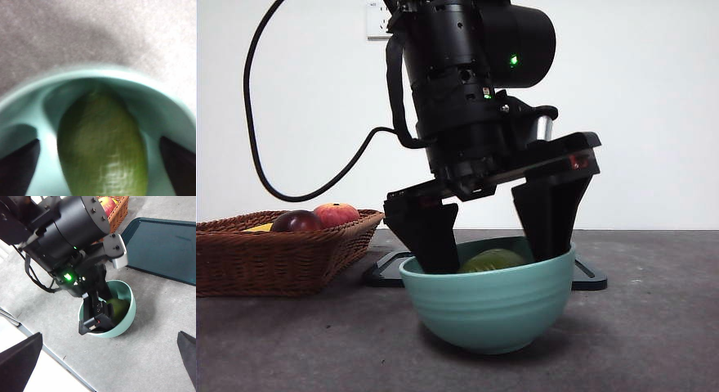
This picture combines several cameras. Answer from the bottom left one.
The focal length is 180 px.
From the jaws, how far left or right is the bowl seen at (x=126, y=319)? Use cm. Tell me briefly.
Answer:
About 2.7 centimeters to the right, I think.
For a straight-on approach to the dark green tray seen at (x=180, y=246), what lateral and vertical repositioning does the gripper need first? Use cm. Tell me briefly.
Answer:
Shift 15.8 centimeters to the right and 1.9 centimeters up.
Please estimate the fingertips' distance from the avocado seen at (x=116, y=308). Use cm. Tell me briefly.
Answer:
Around 21.1 centimeters to the avocado seen at (x=116, y=308).
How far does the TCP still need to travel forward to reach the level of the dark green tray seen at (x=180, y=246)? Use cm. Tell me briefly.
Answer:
Something like 32.2 centimeters.
